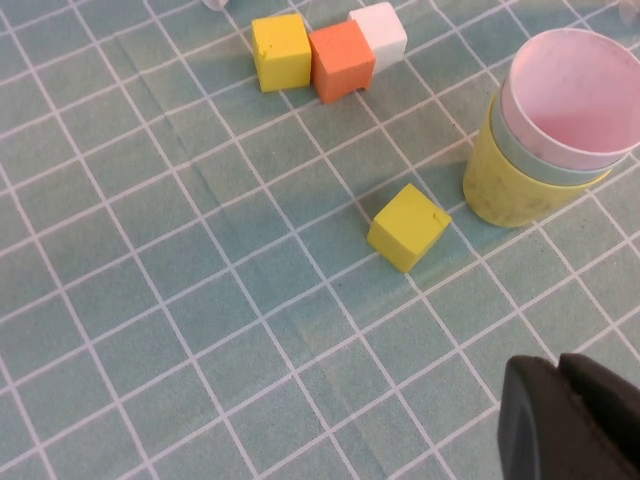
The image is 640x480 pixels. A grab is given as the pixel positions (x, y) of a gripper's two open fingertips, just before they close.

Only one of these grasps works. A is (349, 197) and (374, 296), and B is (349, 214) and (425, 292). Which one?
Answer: B

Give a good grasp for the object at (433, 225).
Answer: [[371, 206], [437, 265]]

